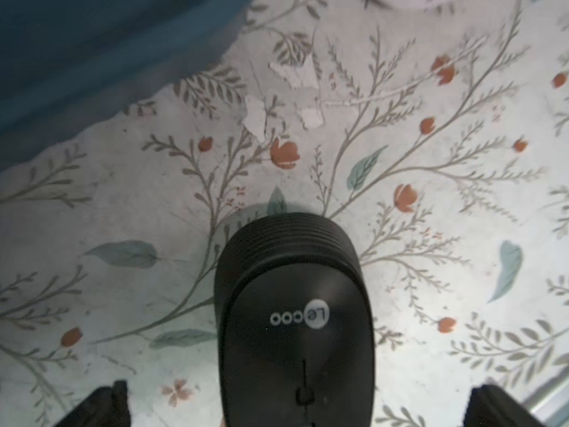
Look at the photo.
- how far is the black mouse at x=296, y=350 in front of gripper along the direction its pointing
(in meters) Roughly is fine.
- Around 0.03 m forward.
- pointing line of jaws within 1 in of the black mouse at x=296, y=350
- yes
